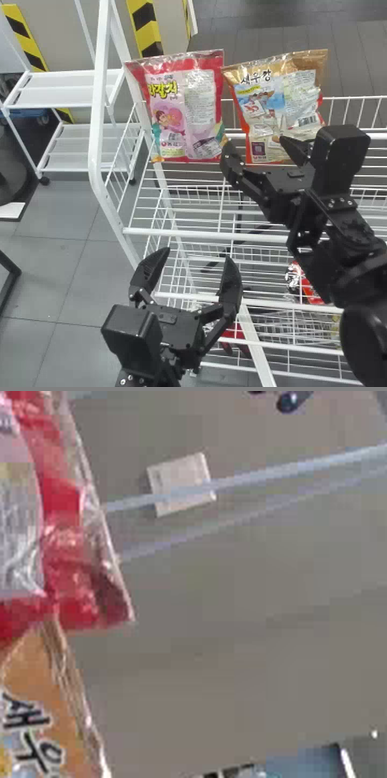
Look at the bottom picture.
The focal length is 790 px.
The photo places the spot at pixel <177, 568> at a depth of 1.50 m.
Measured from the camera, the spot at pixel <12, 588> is 0.31 m away.
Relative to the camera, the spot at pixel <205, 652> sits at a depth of 1.47 m.
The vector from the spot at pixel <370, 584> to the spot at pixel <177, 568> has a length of 0.34 m.
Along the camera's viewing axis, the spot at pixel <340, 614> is 1.46 m out.
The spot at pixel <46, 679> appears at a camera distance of 0.28 m.
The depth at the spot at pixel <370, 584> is 1.43 m.
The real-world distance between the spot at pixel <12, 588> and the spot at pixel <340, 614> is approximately 1.20 m.
